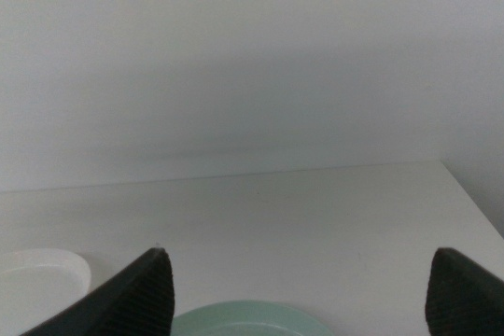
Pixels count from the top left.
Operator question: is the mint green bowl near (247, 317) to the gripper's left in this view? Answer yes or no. yes
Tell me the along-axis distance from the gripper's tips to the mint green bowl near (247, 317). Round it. roughly 8 inches
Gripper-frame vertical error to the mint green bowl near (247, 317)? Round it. down 7 inches
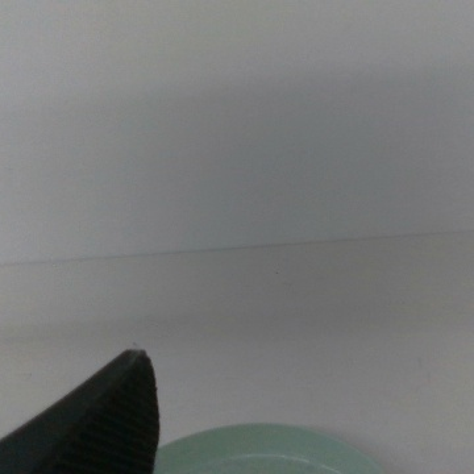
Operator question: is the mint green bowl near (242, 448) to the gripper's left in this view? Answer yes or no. yes
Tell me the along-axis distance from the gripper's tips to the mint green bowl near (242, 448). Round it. roughly 8 inches
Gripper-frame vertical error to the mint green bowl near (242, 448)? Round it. down 7 inches
